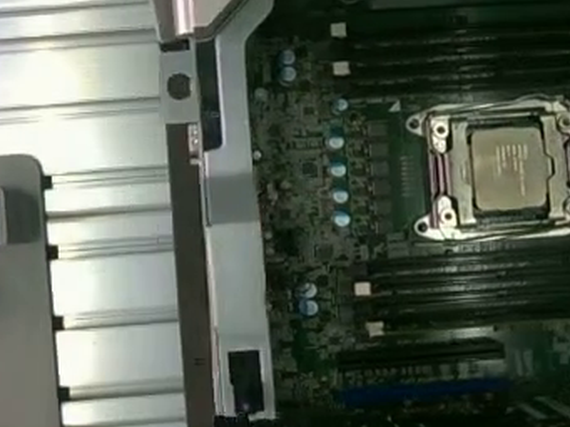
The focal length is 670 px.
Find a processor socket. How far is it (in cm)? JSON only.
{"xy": [503, 159], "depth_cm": 35.3}
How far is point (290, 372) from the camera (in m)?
0.354
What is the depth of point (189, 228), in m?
0.354
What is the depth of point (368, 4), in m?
0.358
